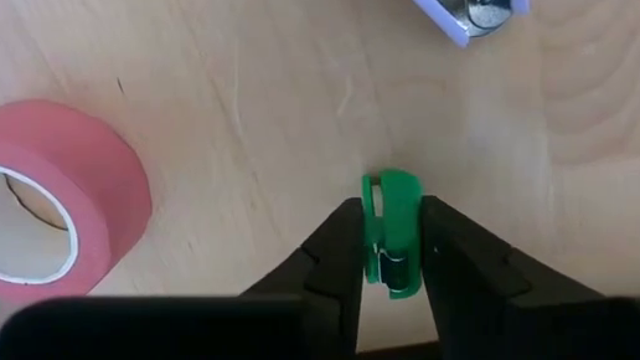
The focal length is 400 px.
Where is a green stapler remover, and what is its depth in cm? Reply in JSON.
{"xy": [388, 230], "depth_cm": 9.9}
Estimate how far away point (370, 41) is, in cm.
11.5
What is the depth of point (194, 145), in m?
0.132
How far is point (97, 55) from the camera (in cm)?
12.1
